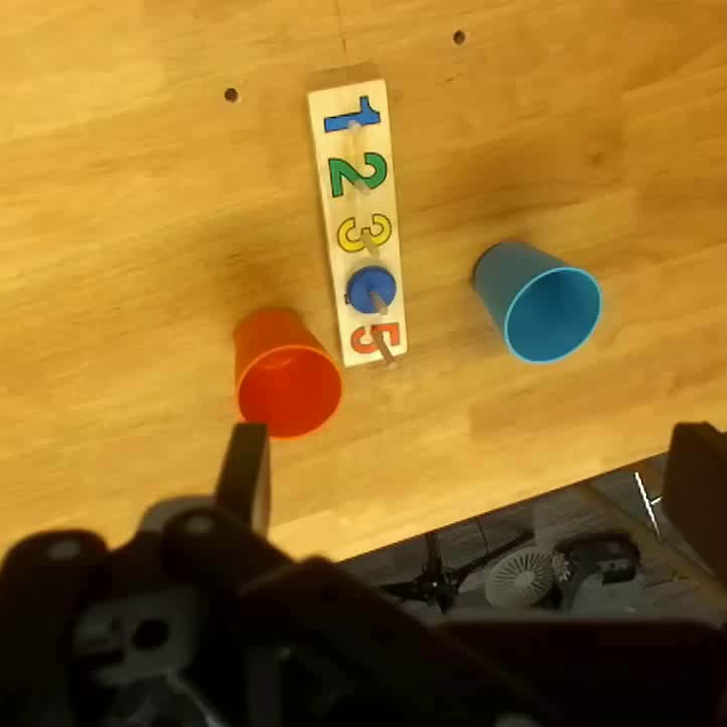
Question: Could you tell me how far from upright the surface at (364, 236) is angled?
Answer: ~86 degrees

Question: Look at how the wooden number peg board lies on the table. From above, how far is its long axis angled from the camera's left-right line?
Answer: ~84 degrees

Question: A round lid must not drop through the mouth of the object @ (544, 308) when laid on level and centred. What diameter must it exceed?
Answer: ~0.07 m

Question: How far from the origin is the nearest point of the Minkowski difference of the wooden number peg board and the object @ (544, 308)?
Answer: ~0.05 m

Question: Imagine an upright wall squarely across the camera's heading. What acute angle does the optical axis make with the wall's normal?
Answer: ~57 degrees

